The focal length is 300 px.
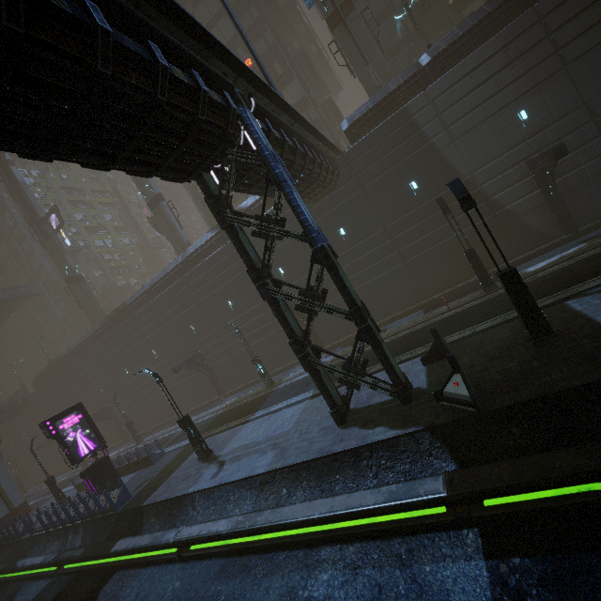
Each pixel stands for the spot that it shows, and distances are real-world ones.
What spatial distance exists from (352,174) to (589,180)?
13.5 m

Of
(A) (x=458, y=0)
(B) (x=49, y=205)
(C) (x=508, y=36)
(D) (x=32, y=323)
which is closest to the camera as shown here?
(C) (x=508, y=36)

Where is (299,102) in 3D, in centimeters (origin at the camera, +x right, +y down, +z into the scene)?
(-15, -2109, 3206)

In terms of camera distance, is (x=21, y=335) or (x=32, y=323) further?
(x=21, y=335)

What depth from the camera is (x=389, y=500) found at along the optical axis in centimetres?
723

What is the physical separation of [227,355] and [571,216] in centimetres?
2757

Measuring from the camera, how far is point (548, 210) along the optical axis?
1797cm

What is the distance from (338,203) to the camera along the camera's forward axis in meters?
22.1

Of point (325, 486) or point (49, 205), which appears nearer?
point (325, 486)

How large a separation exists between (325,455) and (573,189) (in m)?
20.3

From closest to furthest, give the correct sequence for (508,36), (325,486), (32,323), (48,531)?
(325,486)
(508,36)
(48,531)
(32,323)

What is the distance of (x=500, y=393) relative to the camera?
8.02 m

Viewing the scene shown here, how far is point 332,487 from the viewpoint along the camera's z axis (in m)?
9.38

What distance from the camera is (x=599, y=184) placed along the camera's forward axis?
16891mm

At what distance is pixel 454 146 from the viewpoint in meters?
19.0

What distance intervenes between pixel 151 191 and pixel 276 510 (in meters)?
33.9

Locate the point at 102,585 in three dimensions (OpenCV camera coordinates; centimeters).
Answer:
(-789, 1137, 1199)

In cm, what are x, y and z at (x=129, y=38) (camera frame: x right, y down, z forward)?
(-336, -513, 589)

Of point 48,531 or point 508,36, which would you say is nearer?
point 508,36

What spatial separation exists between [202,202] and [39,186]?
37.7m

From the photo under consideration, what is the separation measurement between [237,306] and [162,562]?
61.9 ft

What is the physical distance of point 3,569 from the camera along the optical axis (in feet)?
59.2

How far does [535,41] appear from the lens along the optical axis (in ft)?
53.4
